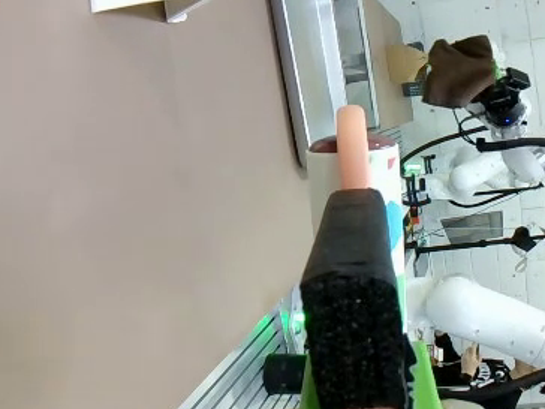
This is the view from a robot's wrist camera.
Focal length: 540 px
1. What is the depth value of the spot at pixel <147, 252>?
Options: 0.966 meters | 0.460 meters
0.460 meters
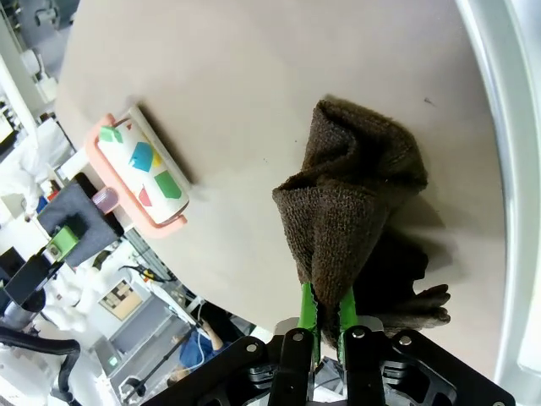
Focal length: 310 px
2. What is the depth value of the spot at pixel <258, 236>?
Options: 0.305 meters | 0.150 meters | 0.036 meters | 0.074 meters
0.305 meters
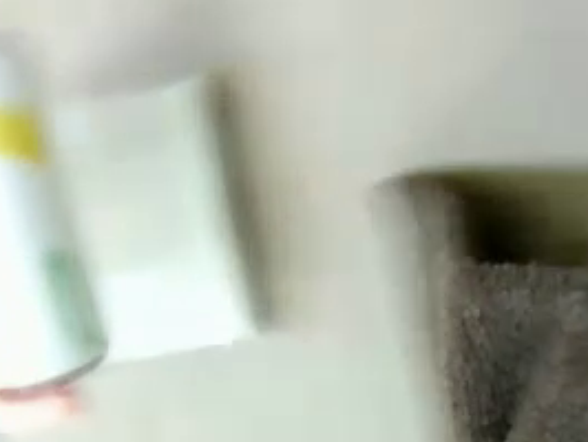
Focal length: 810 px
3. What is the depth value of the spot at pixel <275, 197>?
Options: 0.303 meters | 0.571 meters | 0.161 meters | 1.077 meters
0.303 meters
